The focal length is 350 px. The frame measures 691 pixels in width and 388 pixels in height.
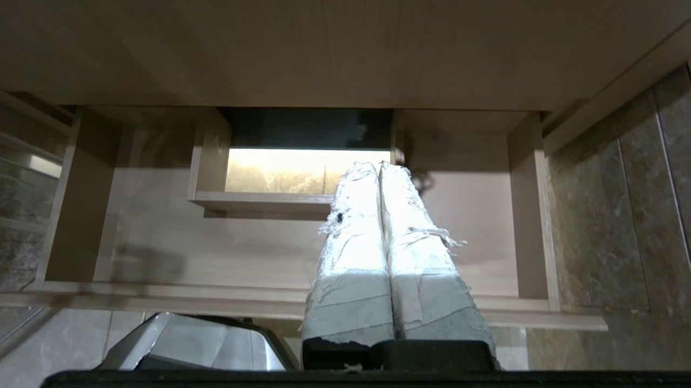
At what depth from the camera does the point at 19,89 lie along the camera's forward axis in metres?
0.605

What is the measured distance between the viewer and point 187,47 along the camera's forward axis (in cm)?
47.7

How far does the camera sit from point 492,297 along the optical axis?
70.8 centimetres

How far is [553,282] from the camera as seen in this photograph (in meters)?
0.612

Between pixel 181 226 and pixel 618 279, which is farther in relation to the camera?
pixel 181 226

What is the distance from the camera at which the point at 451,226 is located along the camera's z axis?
0.761 metres

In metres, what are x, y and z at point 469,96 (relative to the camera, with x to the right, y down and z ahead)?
(0.208, -0.166, 0.581)

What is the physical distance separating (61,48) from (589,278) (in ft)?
3.200

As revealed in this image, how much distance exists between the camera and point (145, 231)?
78.4cm

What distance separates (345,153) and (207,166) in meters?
0.312

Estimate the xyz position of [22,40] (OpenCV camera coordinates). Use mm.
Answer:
(-438, -211, 472)

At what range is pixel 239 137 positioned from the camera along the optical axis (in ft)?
2.816

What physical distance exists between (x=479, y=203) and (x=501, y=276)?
0.522 feet

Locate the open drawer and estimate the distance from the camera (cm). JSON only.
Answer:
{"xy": [517, 215], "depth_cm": 73.4}

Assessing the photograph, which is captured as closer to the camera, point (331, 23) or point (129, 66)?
point (331, 23)

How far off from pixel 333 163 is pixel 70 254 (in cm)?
58.0

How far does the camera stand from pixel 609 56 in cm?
46.3
